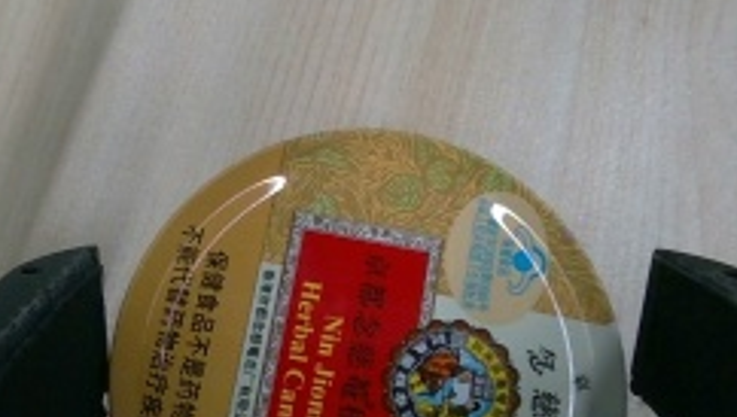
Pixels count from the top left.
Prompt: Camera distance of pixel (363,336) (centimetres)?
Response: 9.0 centimetres

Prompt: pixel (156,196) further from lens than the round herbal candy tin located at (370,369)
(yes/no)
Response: yes

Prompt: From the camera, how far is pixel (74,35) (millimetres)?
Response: 125 millimetres

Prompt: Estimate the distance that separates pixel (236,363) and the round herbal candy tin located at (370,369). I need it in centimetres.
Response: 1.8 centimetres

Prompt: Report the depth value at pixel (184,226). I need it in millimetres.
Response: 92 millimetres

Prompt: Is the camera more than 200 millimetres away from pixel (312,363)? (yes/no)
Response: no

